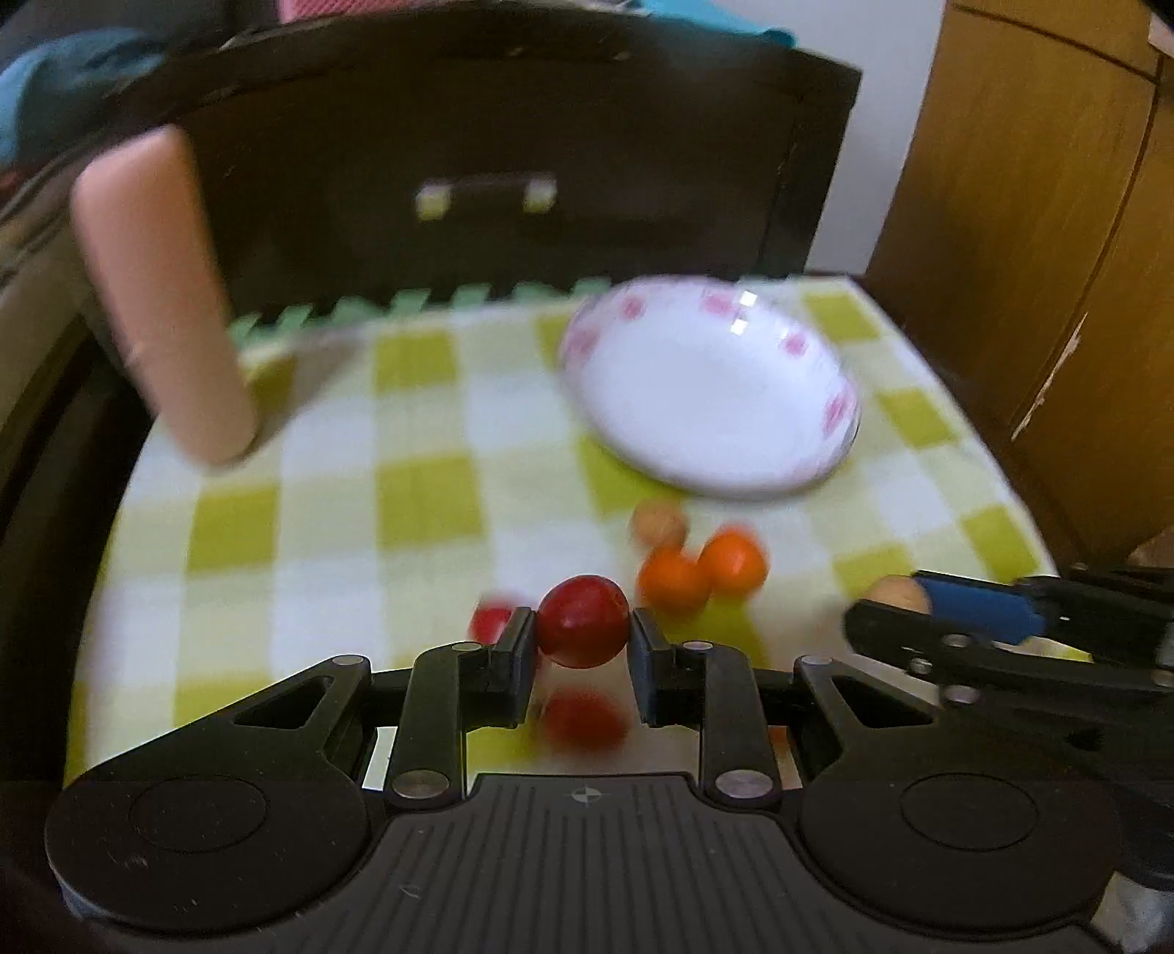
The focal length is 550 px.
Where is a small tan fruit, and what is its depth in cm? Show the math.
Position in the image: (661, 525)
Endpoints: (631, 531), (688, 519)
Span in the image = sqrt((688 - 631)**2 + (531 - 519)**2) = 58 px
True span ~ 2.8 cm
Distance = focal length * true span / span in the image = 550 * 2.8 / 58 = 26.6 cm
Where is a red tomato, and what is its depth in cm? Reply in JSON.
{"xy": [584, 621], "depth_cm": 14.5}
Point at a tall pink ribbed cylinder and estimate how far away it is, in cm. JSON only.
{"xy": [165, 298], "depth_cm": 18.6}
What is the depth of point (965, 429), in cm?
35.0
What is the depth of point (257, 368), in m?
0.329
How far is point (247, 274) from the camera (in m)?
0.335
